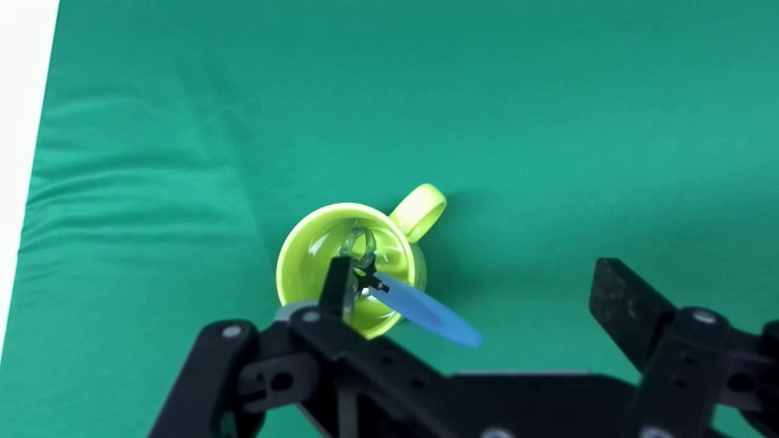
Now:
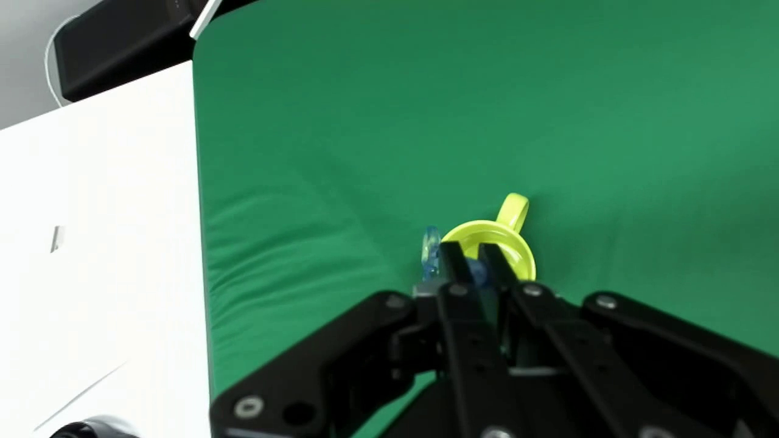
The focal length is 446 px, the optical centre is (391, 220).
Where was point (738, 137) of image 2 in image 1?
[714, 184]
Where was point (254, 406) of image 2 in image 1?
on the gripper
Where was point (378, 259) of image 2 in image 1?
[246, 219]
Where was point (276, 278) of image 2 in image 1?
[115, 209]
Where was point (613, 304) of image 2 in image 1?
on the gripper
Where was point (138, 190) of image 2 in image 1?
out of view
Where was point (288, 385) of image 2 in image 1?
on the gripper
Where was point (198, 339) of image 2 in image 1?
[1, 259]
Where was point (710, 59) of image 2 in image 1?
[714, 77]
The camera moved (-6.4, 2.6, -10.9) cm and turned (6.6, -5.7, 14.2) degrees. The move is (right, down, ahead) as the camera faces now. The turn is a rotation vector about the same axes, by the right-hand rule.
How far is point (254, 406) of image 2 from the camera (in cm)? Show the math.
Same point in image 1: it moves with the camera, so can't triangulate
Depth ≈ 8.4 cm
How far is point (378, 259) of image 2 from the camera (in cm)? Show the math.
Same point in image 1: (246, 219)
Lens distortion: small
Without the rotation = (246, 219) rotated by (-6.6, 5.7, -14.2) degrees = (302, 299)
Shift in x = 302 − 378 = -76 px
Pixels from centre = 302 − 391 = -89 px
Depth = (focal length × move right − pixels from centre × move ahead) / shift = (446 × (-6.4) − (-89) × (-10.9)) / (-76) = (-2854.4 − 970.1) / (-76) = -3824.5 / (-76) = 50.3 cm
